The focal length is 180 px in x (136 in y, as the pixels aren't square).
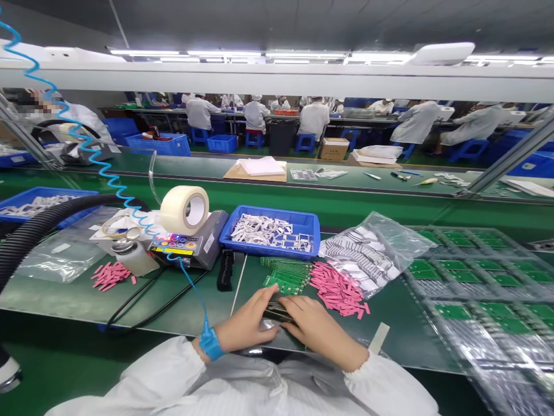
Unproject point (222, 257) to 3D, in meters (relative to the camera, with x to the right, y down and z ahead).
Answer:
(-0.143, 0.170, 0.459)

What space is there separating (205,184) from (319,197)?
954mm

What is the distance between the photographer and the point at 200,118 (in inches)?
126.09

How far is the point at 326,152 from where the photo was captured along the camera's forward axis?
10.724 ft

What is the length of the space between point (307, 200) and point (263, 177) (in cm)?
46.5

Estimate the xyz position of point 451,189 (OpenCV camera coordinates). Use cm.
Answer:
(88.1, -12.5, 99.9)

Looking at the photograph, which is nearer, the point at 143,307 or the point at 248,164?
the point at 143,307

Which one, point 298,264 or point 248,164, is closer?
point 298,264

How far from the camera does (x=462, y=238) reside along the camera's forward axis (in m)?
0.62

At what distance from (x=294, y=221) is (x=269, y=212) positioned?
8.8 cm

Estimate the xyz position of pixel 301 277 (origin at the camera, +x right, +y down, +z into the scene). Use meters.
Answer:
(0.056, 0.217, 0.437)

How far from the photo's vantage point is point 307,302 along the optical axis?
1.165 ft

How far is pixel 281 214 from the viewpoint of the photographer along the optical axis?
582 millimetres

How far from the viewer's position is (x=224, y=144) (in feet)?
11.40

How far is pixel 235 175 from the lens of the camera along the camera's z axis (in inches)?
36.46

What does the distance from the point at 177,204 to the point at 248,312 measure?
11.02 inches

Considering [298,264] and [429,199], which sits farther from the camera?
[429,199]

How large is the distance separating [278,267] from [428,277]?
0.37m

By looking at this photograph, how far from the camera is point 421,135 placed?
11.392 ft

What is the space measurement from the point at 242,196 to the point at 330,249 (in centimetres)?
104.5

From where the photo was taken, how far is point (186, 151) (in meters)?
2.22
